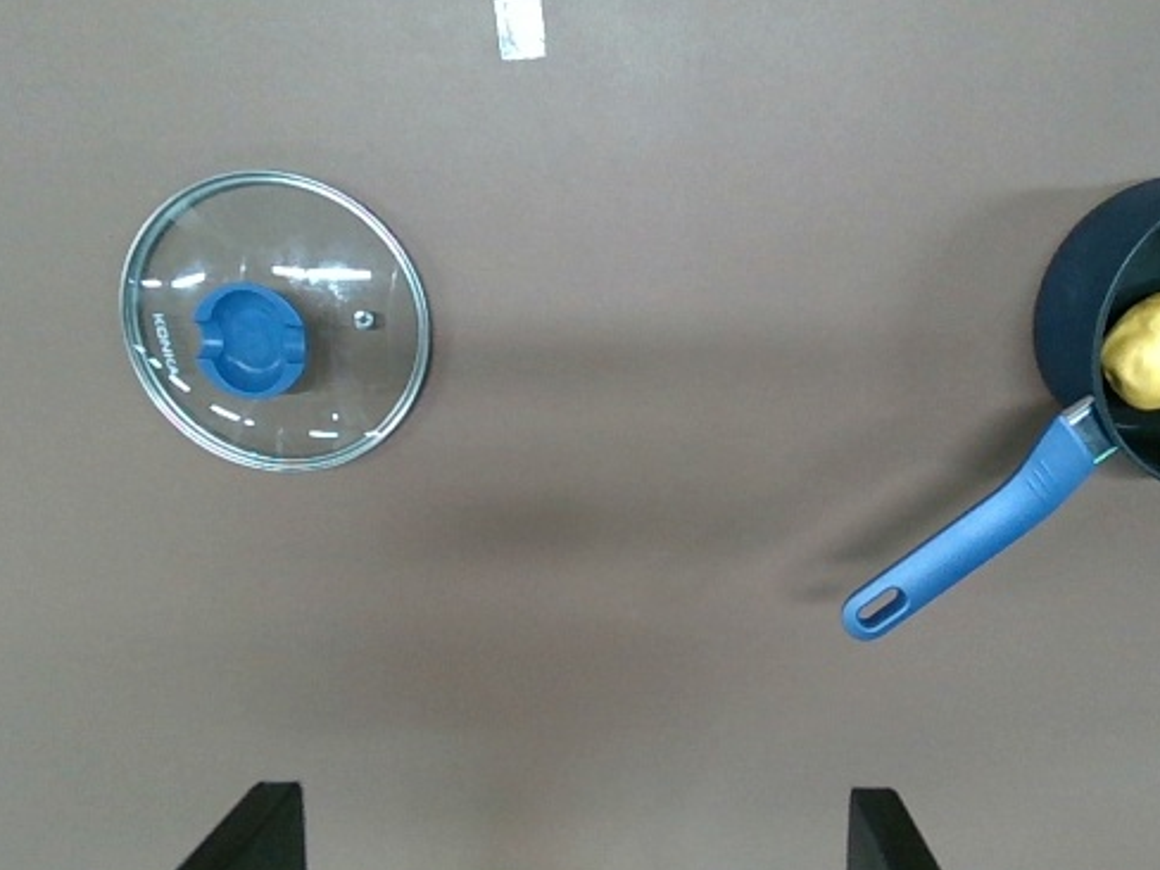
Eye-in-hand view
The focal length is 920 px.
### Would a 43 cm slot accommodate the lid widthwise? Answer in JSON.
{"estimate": true}

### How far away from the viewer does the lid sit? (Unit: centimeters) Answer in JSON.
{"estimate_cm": 53.3}

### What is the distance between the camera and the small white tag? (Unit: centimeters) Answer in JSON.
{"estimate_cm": 48.3}

